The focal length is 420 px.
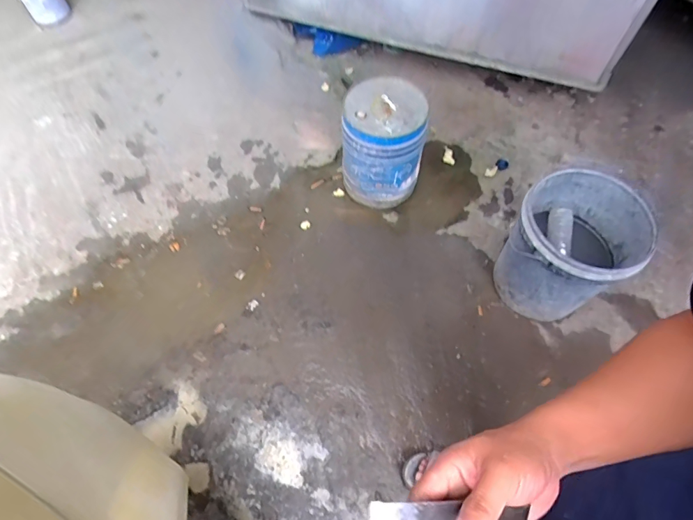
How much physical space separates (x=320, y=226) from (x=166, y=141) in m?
0.696

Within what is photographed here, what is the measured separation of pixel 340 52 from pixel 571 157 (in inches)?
43.76

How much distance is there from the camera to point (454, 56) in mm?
1649

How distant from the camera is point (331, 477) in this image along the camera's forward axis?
3.599 feet

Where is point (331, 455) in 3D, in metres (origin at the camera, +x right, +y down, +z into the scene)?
(-0.040, 0.518, 1.123)

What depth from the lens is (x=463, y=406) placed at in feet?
3.880

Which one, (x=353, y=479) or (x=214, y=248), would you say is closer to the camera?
(x=353, y=479)

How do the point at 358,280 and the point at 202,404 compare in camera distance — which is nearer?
the point at 202,404

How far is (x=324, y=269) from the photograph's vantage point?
1401 mm

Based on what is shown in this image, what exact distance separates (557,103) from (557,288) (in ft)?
3.735

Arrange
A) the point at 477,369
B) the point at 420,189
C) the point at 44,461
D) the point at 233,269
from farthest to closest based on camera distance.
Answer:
the point at 420,189, the point at 233,269, the point at 477,369, the point at 44,461

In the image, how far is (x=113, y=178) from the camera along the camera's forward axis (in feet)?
5.095

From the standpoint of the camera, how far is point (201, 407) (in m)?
1.198

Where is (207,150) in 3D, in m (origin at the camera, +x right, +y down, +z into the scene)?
(-0.527, -0.413, 1.607)

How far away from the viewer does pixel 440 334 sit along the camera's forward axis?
1.308m

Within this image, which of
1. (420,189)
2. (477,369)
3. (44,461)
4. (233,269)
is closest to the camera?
(44,461)

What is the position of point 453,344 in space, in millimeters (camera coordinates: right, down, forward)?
(325, 257, 1288)

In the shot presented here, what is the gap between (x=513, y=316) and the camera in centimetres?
133.9

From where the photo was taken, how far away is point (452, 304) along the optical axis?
53.36 inches

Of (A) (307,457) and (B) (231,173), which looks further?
(B) (231,173)

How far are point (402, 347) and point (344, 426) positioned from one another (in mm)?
286

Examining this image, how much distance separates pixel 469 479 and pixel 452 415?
2.977 feet

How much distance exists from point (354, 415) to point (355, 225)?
650 mm
